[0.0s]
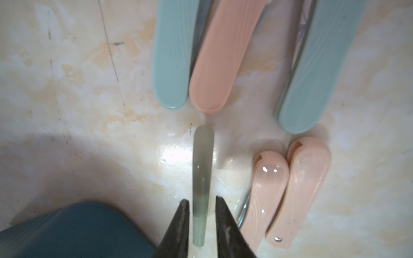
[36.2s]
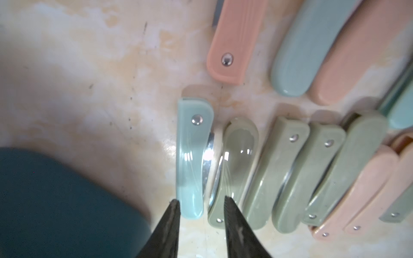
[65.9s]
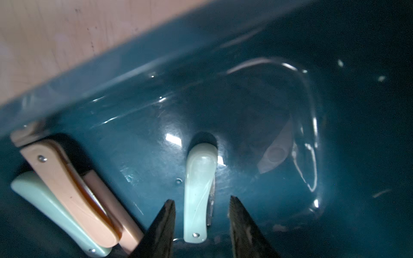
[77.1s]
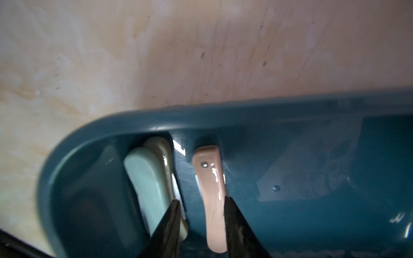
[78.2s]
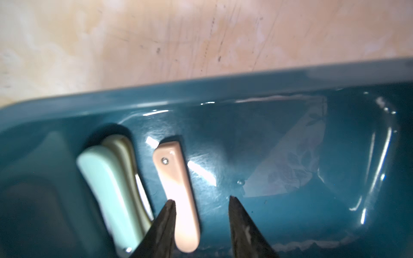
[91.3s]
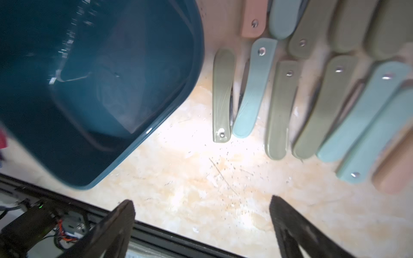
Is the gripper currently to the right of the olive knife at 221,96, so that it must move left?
no
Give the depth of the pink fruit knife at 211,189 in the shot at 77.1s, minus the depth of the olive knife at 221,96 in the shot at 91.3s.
-54 mm
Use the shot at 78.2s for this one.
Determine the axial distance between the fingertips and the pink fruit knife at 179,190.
16 mm
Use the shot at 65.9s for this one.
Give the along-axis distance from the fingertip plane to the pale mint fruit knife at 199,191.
14 mm
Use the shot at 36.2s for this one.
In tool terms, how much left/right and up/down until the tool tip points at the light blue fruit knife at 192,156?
left 8 mm; up 28 mm
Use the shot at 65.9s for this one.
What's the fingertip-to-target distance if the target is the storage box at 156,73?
87 mm
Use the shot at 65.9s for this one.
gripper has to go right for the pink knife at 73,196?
no
